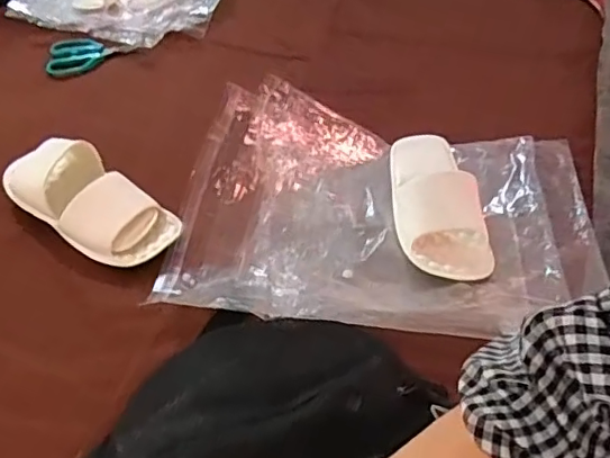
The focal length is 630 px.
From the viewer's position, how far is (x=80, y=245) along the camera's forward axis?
2.392 ft

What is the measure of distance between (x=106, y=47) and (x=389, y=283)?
2.045ft

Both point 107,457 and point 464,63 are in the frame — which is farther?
point 464,63

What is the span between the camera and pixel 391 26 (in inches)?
40.84

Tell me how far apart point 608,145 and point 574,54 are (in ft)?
3.180

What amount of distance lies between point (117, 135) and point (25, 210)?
0.163 metres

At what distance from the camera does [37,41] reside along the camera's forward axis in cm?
99.9

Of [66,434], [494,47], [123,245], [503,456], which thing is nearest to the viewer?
[503,456]

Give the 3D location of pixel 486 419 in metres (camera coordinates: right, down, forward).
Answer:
(0.110, 0.115, 0.385)

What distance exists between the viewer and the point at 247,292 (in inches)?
24.94

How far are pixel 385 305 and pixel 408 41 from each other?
0.565 meters

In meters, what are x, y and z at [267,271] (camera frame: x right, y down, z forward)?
(-0.039, 0.045, 0.666)

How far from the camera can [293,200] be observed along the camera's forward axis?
0.760 m

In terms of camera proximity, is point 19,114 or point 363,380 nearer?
point 363,380

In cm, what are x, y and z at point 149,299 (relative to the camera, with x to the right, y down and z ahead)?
(-15.4, 7.0, 63.4)

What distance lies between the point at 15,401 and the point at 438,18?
0.853 metres

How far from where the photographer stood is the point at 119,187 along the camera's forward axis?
0.743 m

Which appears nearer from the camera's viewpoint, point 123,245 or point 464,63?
point 123,245

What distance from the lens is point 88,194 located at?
0.721m

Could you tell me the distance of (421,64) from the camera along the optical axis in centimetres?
104.4

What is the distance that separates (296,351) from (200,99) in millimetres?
466

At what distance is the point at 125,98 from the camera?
2.990 ft

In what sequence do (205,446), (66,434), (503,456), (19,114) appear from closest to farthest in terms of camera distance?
(503,456) → (205,446) → (66,434) → (19,114)
